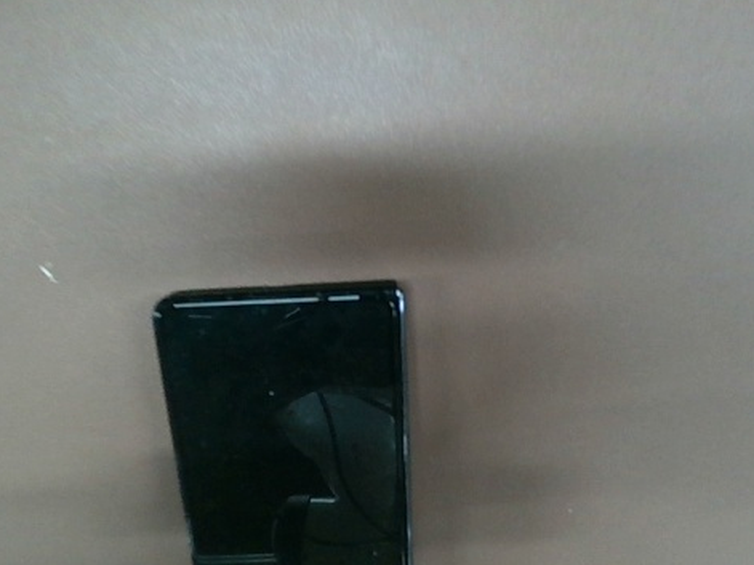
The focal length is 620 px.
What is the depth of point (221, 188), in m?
0.172
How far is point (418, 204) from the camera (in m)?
0.173
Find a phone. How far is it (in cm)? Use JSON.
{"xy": [280, 376], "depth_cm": 18.0}
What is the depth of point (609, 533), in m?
0.209
